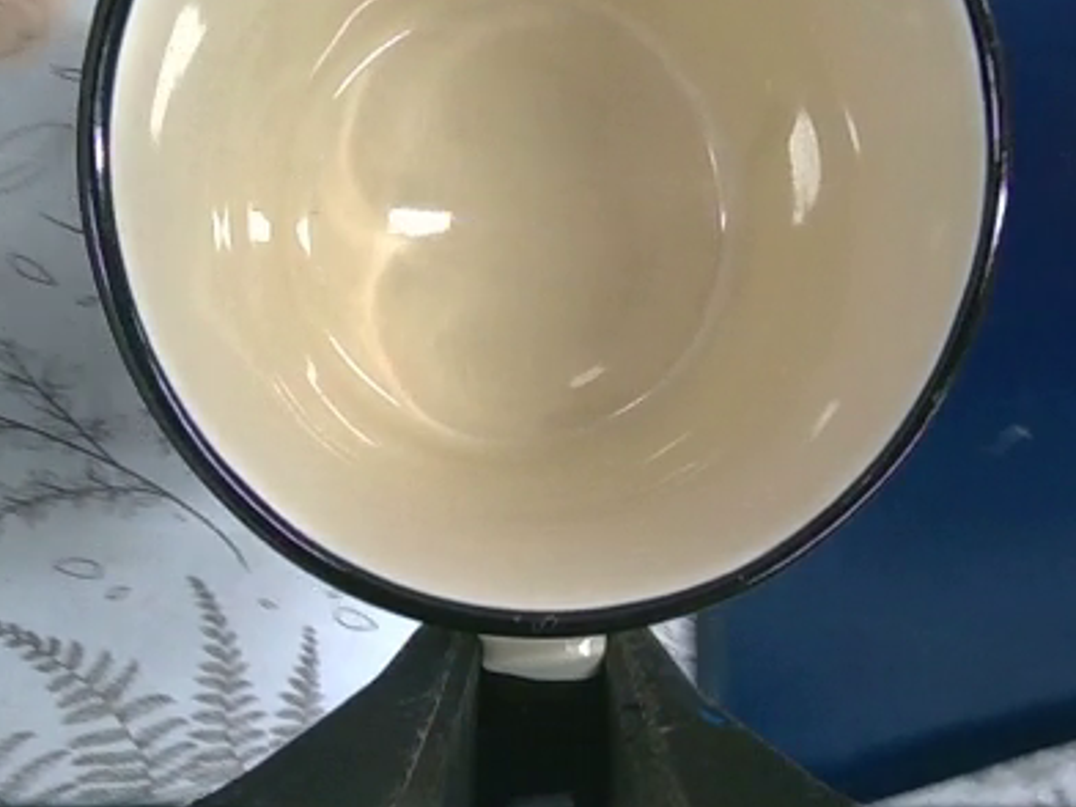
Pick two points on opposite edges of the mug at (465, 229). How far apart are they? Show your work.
Physical size ≈ 8.5 cm
Edges: (116, 229), (978, 229)
Size in the image = 978 − 116 = 862 px
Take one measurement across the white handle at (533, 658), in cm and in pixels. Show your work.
Physical size ≈ 1.3 cm
Edges: (484, 658), (602, 658)
Size in the image = 602 − 484 = 118 px
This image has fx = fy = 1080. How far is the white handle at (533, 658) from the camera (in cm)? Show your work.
Depth = focal length × physical size / size in the image = 1080 × 1.3 / 118 = 11.9 cm
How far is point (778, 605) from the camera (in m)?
0.296
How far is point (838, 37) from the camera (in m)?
0.116
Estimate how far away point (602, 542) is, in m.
0.118
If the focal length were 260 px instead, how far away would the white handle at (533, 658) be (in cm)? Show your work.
Depth = focal length × physical size / size in the image = 260 × 1.3 / 118 = 2.9 cm
